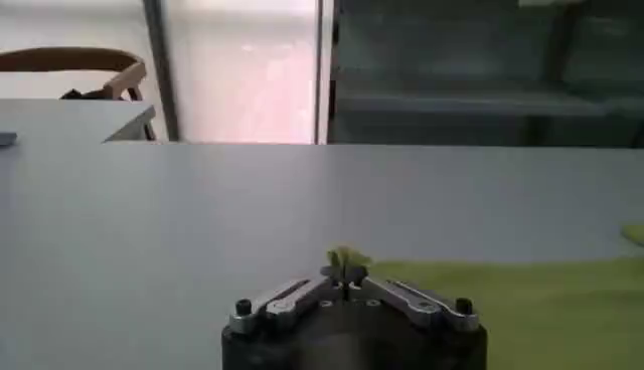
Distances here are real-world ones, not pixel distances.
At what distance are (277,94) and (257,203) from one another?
1291 millimetres

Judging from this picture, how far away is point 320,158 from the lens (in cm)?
43.7

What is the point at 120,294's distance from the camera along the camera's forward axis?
227mm

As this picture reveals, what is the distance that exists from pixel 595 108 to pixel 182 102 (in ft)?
5.289

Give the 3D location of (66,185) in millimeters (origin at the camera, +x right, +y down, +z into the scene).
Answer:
(-273, -4, 351)

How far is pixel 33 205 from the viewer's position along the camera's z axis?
31.5 cm

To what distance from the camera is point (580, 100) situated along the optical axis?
1.088 m

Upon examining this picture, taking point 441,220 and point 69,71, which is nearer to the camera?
point 441,220

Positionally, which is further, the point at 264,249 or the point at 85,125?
the point at 85,125

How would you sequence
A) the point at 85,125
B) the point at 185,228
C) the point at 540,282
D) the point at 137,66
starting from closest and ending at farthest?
the point at 540,282 → the point at 185,228 → the point at 85,125 → the point at 137,66

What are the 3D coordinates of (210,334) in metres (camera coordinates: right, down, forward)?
(-0.069, 0.089, 0.203)

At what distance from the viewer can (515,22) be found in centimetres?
124.7

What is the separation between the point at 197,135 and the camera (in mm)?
1622

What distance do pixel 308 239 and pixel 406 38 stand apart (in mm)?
1186

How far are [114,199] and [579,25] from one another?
1536 millimetres

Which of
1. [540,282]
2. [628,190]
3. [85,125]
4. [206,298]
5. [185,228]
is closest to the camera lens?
[206,298]

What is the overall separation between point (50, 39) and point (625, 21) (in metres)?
2.137

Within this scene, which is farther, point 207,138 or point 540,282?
point 207,138

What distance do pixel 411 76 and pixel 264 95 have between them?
672 mm

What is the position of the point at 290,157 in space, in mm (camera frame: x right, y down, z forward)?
(-43, -42, 436)

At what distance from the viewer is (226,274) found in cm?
24.7

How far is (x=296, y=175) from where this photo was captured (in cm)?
39.1

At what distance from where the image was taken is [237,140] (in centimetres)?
163.8
